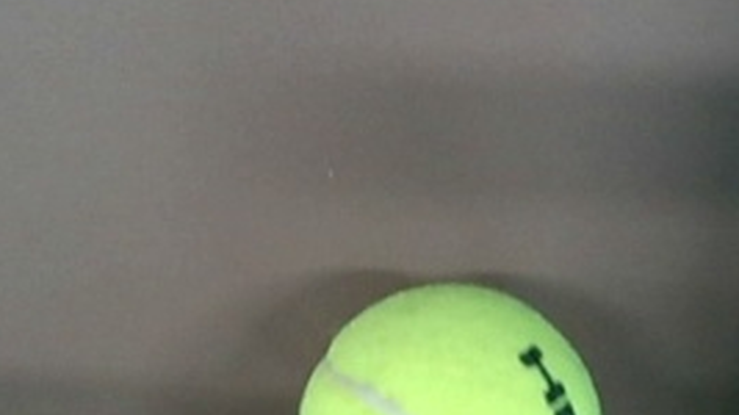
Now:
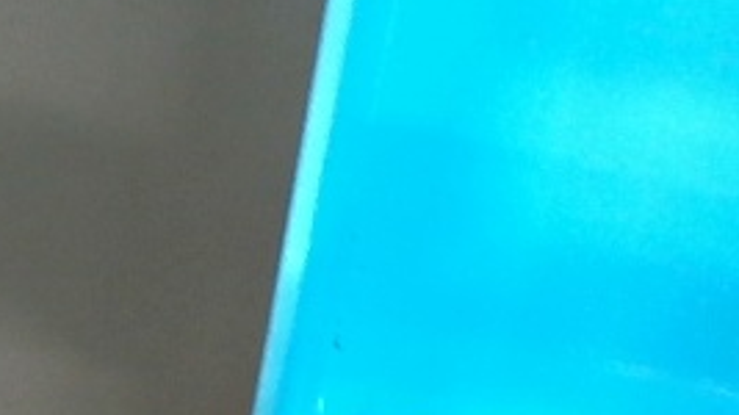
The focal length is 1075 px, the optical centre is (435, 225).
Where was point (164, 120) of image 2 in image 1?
out of view
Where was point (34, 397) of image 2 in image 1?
out of view
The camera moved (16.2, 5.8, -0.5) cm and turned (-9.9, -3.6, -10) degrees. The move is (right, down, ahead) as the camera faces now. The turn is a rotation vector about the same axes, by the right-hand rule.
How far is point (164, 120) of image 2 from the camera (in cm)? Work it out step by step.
Match in image 1: out of view, so can't triangulate
Estimated depth ≈ 28.9 cm
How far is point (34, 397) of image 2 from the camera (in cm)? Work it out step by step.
Match in image 1: out of view, so can't triangulate
Estimated depth ≈ 32.9 cm
